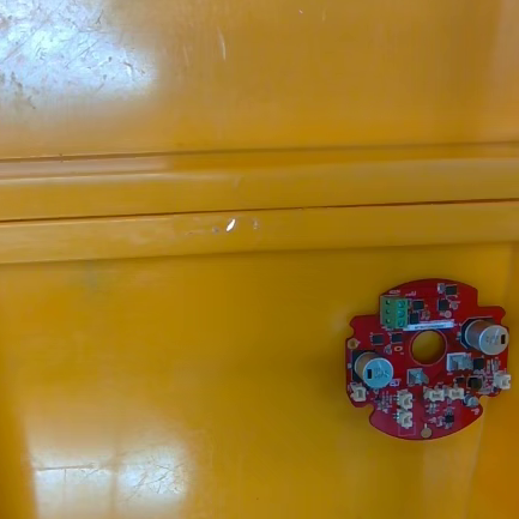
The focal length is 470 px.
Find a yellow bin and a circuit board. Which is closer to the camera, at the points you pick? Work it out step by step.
Yellow bin: pixel (160, 236), depth ≈ 17.3 cm
Circuit board: pixel (386, 363), depth ≈ 23.9 cm
Depths: 17.3 < 23.9
Closer to the camera: yellow bin
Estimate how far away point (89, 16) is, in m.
0.203
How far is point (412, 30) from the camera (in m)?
0.211
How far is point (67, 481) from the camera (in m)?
0.282
